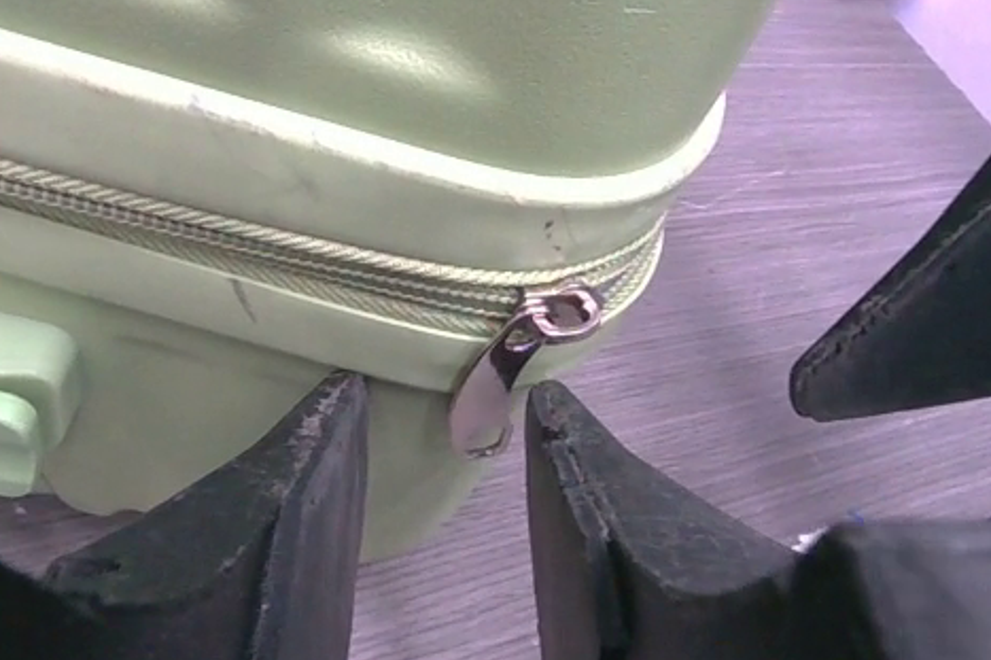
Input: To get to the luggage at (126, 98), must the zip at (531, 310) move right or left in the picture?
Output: left
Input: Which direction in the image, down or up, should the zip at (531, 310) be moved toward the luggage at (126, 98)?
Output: up
